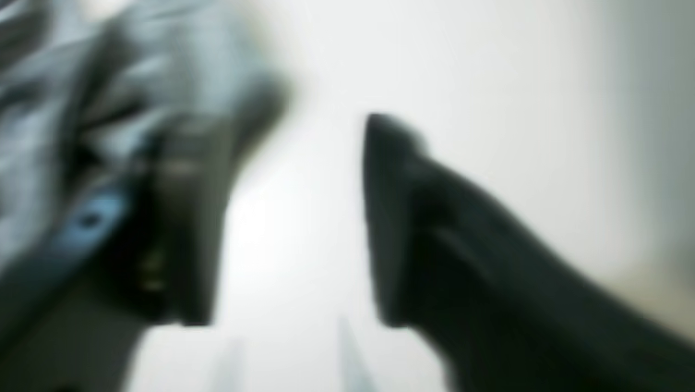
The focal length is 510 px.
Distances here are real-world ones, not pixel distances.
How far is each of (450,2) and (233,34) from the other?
91 mm

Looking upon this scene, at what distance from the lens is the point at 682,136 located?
154mm

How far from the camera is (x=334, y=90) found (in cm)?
19.8

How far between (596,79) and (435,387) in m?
0.107

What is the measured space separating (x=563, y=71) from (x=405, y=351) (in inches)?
4.04

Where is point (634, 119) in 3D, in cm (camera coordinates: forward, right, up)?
(16.0, 8.4, 2.3)

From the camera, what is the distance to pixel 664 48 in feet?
0.533

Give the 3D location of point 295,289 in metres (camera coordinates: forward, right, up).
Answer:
(0.181, -0.019, -0.033)

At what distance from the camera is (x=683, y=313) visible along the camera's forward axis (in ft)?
0.467

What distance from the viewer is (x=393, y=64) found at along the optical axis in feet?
0.632

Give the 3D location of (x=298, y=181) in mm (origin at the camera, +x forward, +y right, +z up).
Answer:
(193, -19, 5)

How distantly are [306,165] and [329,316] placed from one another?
2.25 inches

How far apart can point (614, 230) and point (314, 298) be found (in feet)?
0.308

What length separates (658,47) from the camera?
0.163 metres

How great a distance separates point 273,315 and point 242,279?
2.0cm

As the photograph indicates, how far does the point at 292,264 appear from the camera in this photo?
0.184m

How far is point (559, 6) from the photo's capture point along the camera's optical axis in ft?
0.581

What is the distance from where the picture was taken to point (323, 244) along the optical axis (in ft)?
0.596
